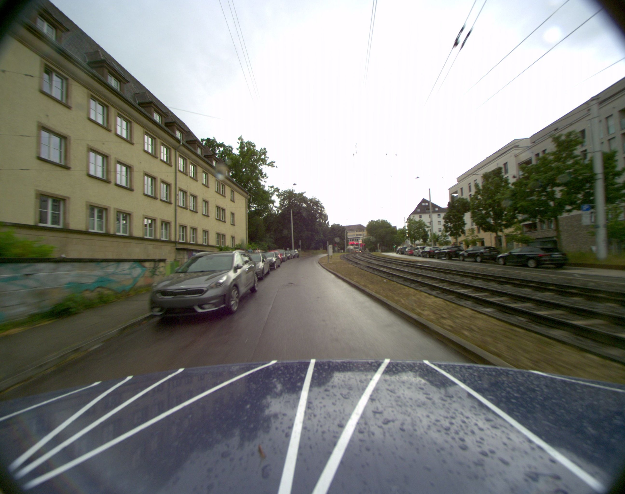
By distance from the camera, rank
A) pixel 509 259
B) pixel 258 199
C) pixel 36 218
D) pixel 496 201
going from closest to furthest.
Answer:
pixel 36 218, pixel 509 259, pixel 496 201, pixel 258 199

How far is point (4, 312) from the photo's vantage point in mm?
4098

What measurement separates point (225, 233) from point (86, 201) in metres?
18.2

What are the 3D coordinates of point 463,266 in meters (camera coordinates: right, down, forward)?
(10.93, 1.21, 16.04)

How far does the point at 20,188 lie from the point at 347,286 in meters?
17.4

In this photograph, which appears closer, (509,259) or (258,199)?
(509,259)

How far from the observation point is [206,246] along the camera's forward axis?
27484 mm

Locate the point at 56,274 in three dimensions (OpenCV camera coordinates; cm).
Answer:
(-588, 58, 500)

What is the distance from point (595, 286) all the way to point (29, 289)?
1656 centimetres

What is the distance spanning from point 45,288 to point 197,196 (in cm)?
2402

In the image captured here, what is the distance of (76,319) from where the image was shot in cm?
519

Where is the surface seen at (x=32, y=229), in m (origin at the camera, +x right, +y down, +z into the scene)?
(-14.81, -1.02, 11.55)

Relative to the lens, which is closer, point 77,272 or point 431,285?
point 77,272

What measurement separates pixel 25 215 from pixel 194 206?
14797mm

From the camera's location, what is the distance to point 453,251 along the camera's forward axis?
24.8m

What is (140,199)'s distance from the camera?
18.5 meters

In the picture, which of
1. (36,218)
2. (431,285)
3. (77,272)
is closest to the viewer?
(77,272)

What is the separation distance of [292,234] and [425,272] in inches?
1806

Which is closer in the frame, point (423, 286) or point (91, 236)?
point (423, 286)

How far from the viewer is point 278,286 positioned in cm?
974

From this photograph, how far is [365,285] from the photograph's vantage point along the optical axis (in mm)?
8806

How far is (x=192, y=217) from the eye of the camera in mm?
25076

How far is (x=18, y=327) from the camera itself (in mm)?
4317
